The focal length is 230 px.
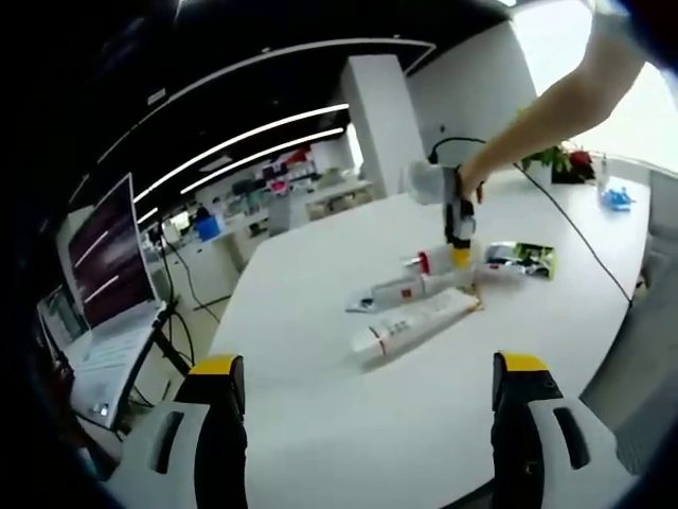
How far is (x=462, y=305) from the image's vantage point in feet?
0.928

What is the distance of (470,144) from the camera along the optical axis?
2321mm

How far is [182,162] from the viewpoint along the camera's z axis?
10.777ft

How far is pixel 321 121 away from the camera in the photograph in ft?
14.358

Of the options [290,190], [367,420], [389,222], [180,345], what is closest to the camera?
[367,420]

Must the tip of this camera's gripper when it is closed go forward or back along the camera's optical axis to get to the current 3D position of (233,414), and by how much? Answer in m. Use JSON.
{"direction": "back", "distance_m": 0.064}

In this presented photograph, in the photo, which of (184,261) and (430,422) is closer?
(430,422)

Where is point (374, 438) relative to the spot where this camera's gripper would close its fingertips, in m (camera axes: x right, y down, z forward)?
(0.014, 0.118, 0.040)

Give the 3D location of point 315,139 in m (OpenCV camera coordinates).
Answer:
(-1.052, -2.741, 4.445)

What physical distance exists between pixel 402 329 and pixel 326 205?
13.840 ft

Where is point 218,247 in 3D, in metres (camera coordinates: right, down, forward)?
(-1.645, -0.159, 2.199)

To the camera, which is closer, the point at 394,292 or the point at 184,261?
the point at 394,292

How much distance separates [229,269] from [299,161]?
10.623 ft

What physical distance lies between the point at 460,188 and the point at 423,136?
3.342 meters

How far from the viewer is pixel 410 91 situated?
2746 mm

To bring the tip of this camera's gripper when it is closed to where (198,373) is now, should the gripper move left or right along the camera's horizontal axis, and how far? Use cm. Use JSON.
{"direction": "left", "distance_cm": 6.9}

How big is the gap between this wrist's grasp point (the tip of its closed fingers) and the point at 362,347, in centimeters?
13.6

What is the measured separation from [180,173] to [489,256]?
6.155 metres

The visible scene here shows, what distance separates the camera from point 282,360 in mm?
294

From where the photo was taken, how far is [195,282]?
2.129m

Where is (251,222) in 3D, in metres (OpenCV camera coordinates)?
(-1.251, -0.445, 2.301)

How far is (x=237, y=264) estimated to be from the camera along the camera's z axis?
254.9cm

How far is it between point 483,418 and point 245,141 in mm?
5610

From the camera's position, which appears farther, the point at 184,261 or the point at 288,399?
the point at 184,261

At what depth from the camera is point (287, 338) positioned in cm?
34.0

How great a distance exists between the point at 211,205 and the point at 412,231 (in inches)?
217.73

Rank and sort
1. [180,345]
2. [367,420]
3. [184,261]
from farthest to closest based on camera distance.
[184,261]
[180,345]
[367,420]
